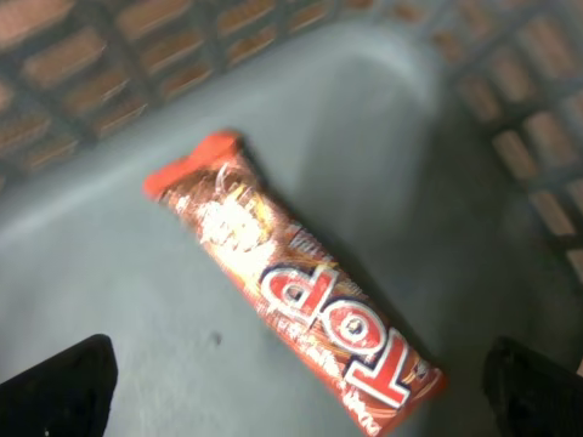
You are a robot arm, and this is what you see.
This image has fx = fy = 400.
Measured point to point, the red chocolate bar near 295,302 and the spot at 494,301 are 4.5 in apart.
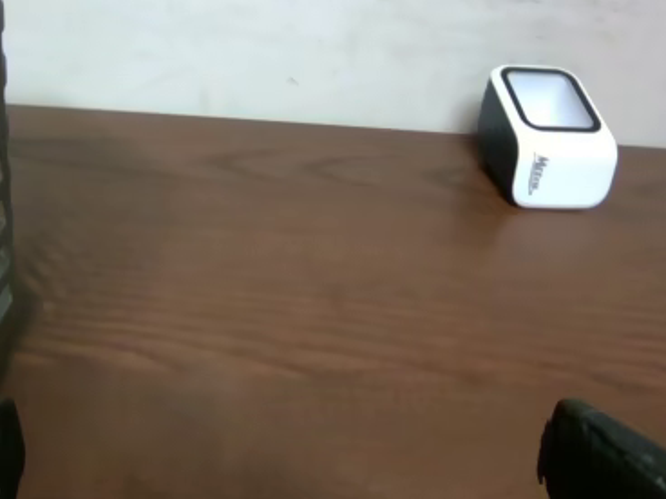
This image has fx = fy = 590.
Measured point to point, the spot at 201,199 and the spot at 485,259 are 8.5 in apart.
